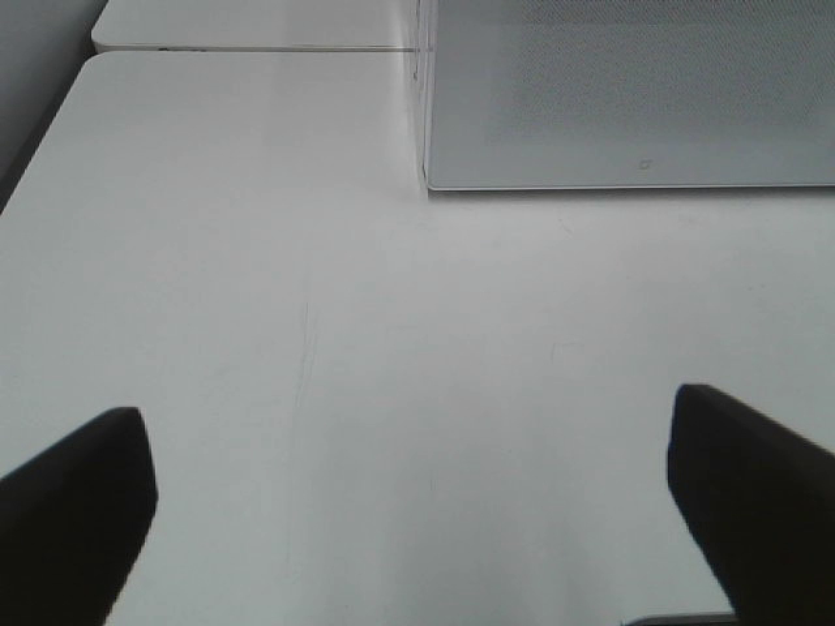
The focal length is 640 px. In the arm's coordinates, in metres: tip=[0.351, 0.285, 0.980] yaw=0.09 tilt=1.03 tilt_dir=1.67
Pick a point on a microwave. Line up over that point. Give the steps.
Microwave: at (543, 94)
Where the gripper would land: below the image
Error right in the image ≈ 0.096 m
Error up in the image ≈ 0.351 m
Image right, in the arm's axes = (cos(yaw), sin(yaw)) = (cos(0.09), sin(0.09)) = (0.996, 0.090)
Image up, in the arm's axes = (-sin(yaw), cos(yaw)) = (-0.090, 0.996)
Move = error right * image right + error up * image up = 0.096 * (0.996, 0.090) + 0.351 * (-0.090, 0.996) = (0.064, 0.358) m
Goal = tip + move = (0.351, 0.285) + (0.064, 0.358) = (0.415, 0.643) m
Length of the move = sqrt(0.064^2 + 0.358^2) = 0.364 m
Lined up before the move (within 0.02 m)? 0.364 >= 0.02, so no
